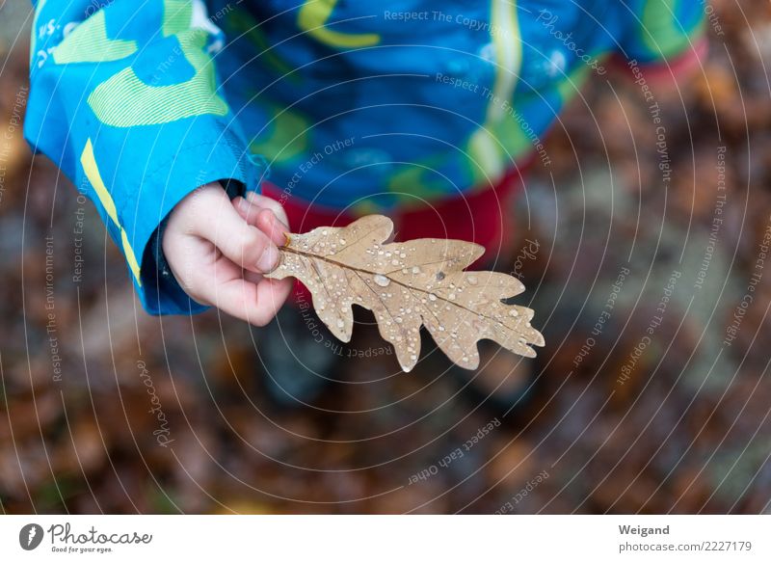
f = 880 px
<question>how wide the dry oak leaf at (409,290) is? Round it.</question>
<answer>Around 5 centimeters</answer>
<question>Range to the dry oak leaf at (409,290)? Round it.</question>
<answer>Around 37 centimeters</answer>
<question>What is the length of the dry oak leaf at (409,290) at its widest or tallest, whichever is longer? Round it.</question>
<answer>Around 12 centimeters</answer>
